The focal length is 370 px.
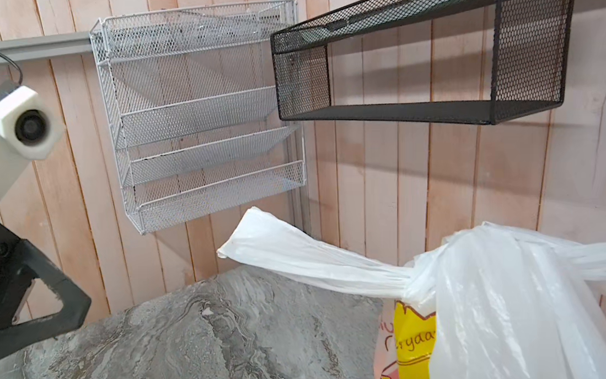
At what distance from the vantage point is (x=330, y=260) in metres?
0.30

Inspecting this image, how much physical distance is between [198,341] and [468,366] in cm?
37.9

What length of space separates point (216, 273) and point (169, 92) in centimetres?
36.5

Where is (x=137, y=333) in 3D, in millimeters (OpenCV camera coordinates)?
(-259, 212, 528)

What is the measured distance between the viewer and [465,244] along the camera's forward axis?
27.8 centimetres

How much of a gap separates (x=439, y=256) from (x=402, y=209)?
1.329ft

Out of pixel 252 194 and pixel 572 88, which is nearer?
pixel 572 88

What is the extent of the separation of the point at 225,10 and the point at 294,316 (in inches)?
21.23

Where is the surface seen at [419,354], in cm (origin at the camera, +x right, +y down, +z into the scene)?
(7.3, 10.3, 27.4)

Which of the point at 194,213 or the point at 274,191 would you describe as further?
the point at 274,191

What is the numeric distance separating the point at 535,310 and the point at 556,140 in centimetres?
32.0

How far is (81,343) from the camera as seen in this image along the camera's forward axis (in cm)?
50.4

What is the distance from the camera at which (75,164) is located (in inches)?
22.54

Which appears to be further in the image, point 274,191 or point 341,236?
point 341,236

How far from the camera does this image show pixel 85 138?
0.58 m

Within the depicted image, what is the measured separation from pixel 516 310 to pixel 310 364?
28.3 cm

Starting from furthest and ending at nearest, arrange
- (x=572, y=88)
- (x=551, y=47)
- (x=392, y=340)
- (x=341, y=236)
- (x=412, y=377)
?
(x=341, y=236) → (x=572, y=88) → (x=551, y=47) → (x=392, y=340) → (x=412, y=377)

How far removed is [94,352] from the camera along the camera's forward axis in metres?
0.48

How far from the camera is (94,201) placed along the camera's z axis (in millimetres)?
600

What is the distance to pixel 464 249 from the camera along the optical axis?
10.84 inches

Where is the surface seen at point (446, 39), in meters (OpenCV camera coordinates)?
(0.178, -0.184, 0.572)

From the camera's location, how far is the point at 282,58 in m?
0.63

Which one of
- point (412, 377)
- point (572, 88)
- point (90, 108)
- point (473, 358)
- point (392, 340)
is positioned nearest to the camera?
point (473, 358)
